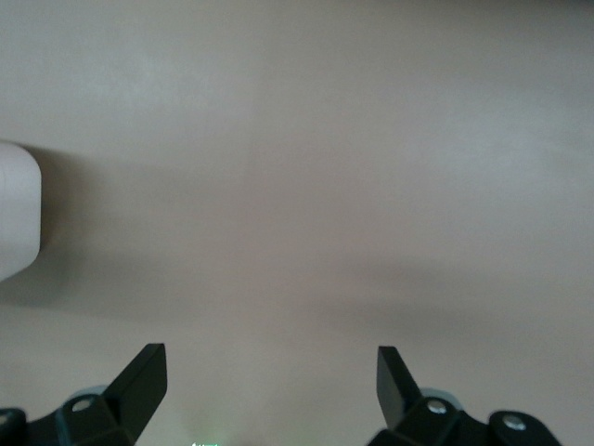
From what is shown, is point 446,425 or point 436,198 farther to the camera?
point 436,198

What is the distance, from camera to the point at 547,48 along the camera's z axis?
541 mm

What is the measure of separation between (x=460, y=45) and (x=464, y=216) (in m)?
0.26

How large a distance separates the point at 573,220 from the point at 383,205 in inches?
12.66

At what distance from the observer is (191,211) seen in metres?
0.57

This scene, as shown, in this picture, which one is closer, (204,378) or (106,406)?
(106,406)

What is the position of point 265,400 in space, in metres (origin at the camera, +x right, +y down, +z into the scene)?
(-0.060, 0.314, 0.636)

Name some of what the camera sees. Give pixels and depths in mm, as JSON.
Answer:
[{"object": "box", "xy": [17, 215], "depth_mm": 480}]

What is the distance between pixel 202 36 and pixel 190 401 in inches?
23.66

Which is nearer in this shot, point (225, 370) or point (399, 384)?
point (399, 384)

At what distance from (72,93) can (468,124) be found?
0.60 m

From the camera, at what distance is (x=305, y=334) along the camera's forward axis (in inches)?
24.21

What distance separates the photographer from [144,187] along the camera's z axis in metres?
0.56

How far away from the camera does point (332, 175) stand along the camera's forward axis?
56.6 centimetres

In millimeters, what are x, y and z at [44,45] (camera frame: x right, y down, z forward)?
(-371, -259, 517)

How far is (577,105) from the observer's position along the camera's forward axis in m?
0.56

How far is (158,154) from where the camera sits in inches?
21.70

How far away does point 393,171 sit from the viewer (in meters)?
0.57
